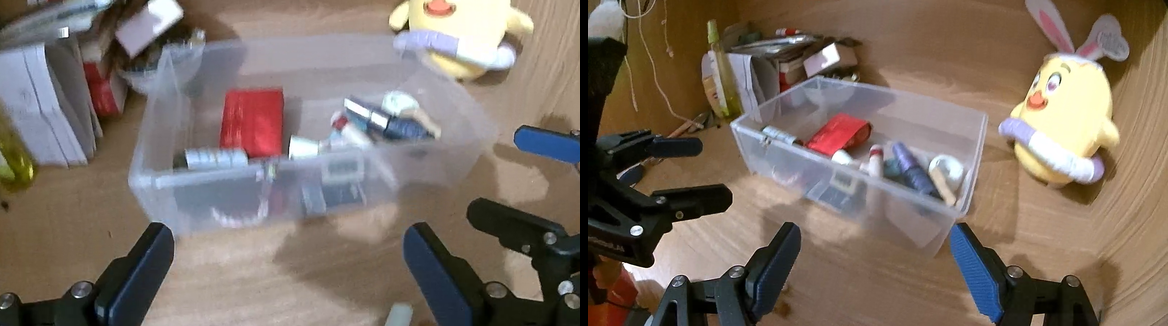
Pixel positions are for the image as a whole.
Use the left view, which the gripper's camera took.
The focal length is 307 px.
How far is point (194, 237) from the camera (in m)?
0.217
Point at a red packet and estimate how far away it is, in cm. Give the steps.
Location: (251, 121)
Opposite edges: (221, 123), (283, 124)
Apparent span = √((283 − 221)² + (124 − 123)²) = 62 px
Physical span ≈ 5.6 cm
Depth = focal length × physical span ÷ apparent span = 307 × 5.6 ÷ 62 = 27.7 cm
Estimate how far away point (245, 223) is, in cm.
21.2
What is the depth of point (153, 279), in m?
0.088
